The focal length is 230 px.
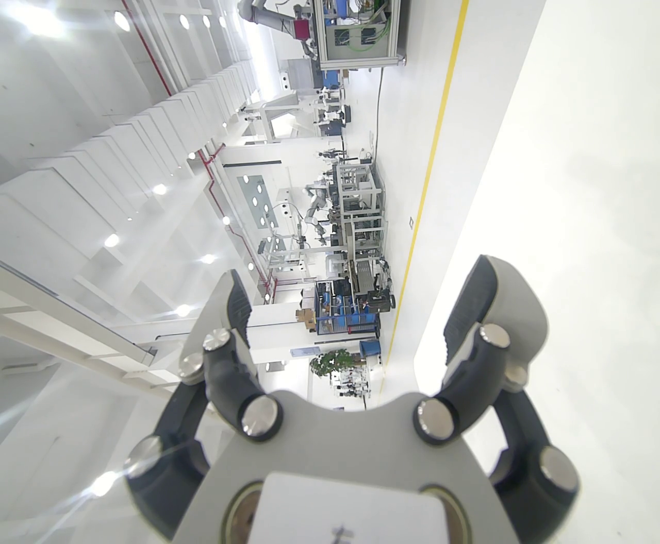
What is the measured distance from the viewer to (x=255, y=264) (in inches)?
267.68

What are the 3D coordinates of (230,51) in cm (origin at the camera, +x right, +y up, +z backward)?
(-266.7, 452.6, -511.5)

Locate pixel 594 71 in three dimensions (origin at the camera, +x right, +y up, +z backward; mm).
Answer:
(201, 151, -188)

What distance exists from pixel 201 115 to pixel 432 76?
4076mm

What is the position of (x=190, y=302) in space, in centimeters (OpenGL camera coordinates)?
(-347.3, -105.3, -498.4)

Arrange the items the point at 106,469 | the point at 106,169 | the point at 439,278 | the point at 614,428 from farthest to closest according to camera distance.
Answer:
the point at 106,469 → the point at 106,169 → the point at 439,278 → the point at 614,428

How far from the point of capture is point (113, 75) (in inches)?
129.01

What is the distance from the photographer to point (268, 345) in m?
5.38

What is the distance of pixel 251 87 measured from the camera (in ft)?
18.18

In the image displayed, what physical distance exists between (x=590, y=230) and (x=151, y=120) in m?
4.68

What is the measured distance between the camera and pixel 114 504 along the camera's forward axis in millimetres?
3387

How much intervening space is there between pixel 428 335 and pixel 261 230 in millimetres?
7076

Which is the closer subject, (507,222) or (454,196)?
(507,222)

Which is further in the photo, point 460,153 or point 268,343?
point 268,343

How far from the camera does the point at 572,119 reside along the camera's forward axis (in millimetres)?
210

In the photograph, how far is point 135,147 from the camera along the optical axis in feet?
10.03

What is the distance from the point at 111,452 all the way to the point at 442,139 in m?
6.58

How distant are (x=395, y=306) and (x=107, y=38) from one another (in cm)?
577.5

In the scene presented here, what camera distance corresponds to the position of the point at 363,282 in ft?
15.66

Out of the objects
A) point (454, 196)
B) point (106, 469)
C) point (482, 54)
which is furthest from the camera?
point (106, 469)

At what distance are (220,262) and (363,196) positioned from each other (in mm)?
4180

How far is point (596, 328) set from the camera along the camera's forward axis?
8.13 inches

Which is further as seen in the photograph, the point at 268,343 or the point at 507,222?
the point at 268,343
